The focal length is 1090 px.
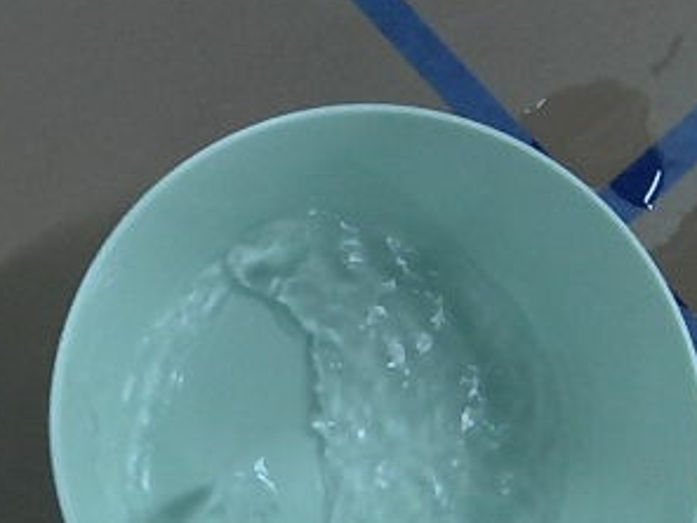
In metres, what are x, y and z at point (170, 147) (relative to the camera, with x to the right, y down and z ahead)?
(-0.041, -0.026, 0.249)

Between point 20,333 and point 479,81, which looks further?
point 479,81

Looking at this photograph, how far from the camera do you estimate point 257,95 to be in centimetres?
25.6

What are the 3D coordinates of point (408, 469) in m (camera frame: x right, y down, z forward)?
(0.013, 0.045, 0.234)

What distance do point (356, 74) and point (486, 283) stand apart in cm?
6.1

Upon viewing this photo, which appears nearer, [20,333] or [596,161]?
[20,333]

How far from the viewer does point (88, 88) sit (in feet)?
0.82

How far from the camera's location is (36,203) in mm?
239

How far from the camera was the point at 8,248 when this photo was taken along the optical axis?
0.23 m

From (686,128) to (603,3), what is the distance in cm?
3.6

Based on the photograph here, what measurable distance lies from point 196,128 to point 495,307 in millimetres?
79

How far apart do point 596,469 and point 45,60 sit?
0.494 ft

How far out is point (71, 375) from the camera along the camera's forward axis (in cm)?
19.0

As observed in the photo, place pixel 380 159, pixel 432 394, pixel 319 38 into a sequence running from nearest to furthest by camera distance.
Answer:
pixel 380 159, pixel 432 394, pixel 319 38

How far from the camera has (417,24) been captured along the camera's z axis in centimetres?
26.8

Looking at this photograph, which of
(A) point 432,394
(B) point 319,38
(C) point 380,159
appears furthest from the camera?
(B) point 319,38

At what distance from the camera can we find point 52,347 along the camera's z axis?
9.13 inches

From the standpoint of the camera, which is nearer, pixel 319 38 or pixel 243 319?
pixel 243 319

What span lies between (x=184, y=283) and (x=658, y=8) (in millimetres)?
138

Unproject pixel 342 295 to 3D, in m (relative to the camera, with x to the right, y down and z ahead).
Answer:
(-0.001, 0.008, 0.241)

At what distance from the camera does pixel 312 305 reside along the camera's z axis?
0.24m

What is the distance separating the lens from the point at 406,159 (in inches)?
8.65

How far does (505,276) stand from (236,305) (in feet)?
0.19
